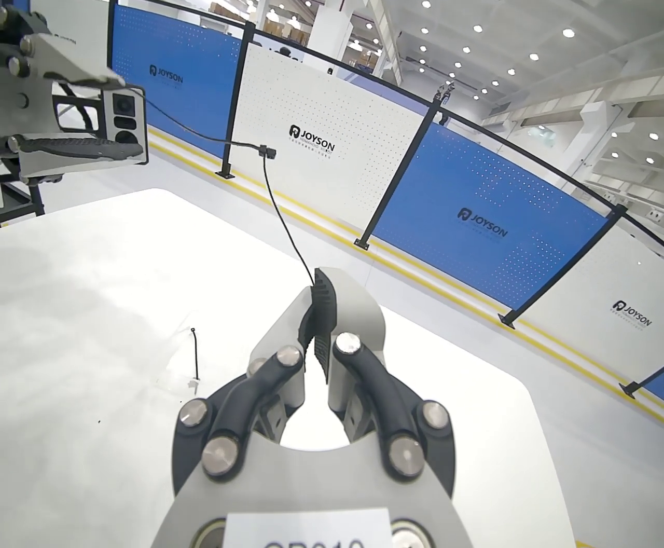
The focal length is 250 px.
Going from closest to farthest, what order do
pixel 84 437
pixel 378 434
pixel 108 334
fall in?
pixel 378 434 → pixel 84 437 → pixel 108 334

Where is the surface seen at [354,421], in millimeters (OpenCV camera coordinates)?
(9, 47, 77)

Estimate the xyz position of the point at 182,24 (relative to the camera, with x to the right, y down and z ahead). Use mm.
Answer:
(-778, -1328, 1302)

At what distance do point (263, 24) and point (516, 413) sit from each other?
213.60 inches

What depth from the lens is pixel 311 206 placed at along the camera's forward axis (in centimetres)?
157.7

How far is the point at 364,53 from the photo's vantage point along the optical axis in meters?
4.13

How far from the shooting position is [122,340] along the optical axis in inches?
11.94

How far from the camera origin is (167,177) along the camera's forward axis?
5.839 feet

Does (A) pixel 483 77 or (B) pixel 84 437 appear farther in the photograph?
(A) pixel 483 77

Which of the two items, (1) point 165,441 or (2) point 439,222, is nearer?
(1) point 165,441

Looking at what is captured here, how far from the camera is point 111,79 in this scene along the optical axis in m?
0.19

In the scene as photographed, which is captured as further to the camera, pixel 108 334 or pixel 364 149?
pixel 364 149

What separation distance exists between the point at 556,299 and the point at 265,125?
8.062 ft

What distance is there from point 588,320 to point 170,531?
2902mm

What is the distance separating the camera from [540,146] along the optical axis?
12.557 ft

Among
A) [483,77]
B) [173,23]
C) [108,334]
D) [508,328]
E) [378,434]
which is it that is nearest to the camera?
[378,434]

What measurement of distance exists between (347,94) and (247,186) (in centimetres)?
81.1

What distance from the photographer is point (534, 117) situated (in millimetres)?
3934

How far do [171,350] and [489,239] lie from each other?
5.209 feet

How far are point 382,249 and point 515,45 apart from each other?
4.55 metres

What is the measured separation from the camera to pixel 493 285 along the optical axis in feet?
5.02

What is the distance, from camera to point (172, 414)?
0.869 ft

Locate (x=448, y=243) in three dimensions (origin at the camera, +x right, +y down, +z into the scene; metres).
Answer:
(0.714, -0.137, 1.473)
